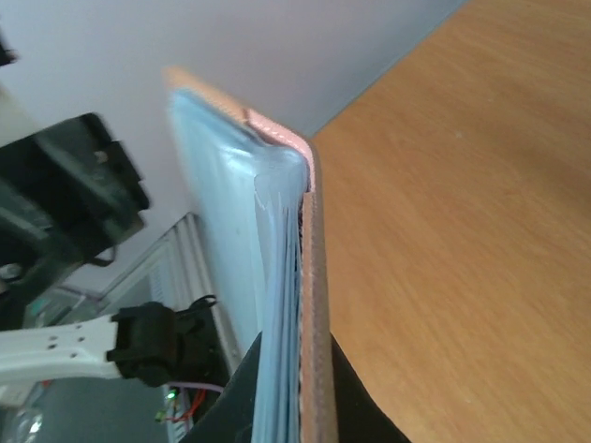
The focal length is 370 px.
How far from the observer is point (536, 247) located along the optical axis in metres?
0.368

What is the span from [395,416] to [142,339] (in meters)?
0.291

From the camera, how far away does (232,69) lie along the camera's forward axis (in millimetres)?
585

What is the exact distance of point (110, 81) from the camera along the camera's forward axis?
0.532 m

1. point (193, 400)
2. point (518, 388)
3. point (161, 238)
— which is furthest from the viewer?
point (161, 238)

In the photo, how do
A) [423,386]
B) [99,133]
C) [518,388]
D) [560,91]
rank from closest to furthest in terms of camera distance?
[99,133] < [518,388] < [423,386] < [560,91]

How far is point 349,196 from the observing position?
0.536m

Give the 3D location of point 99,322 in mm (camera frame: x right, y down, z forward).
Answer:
(-233, 120, 434)

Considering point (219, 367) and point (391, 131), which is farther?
point (391, 131)

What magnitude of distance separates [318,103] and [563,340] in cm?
51.8

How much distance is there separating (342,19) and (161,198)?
449 mm

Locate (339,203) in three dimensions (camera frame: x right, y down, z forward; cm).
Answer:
(6.4, -2.6, 53.9)

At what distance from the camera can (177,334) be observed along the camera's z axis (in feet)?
1.574

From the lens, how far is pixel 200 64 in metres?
0.562

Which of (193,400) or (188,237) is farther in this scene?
(188,237)

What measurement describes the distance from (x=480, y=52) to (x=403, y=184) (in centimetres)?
22.7

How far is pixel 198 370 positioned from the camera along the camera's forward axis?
0.488 metres

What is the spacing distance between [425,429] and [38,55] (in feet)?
2.095

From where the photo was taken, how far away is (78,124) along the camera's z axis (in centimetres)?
17.7

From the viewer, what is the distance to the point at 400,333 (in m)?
0.405

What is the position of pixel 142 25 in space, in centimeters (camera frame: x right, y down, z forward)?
(-21.1, -27.1, 50.1)

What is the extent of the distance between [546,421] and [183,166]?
0.611 m

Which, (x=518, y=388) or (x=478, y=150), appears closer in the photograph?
(x=518, y=388)
